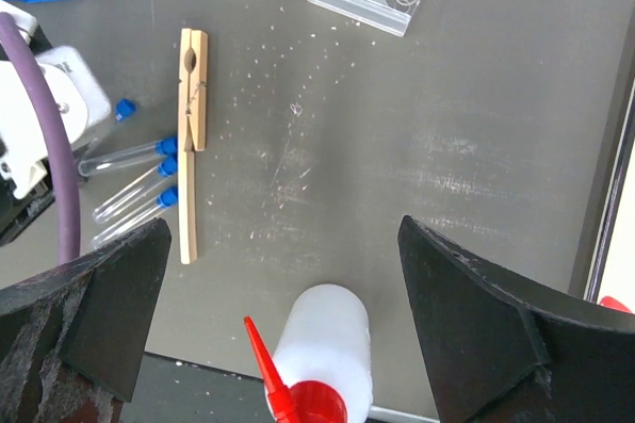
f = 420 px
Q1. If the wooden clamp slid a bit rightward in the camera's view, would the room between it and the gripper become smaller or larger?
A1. smaller

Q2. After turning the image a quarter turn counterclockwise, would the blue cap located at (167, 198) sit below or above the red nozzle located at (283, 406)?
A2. below

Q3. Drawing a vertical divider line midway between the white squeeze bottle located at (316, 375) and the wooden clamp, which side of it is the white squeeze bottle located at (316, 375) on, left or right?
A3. right

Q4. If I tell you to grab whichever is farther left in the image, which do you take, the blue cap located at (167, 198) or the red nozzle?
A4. the blue cap

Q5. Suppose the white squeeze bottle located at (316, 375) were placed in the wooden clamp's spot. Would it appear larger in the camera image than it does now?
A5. no

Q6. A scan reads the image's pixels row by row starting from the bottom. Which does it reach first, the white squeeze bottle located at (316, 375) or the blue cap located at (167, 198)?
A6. the white squeeze bottle

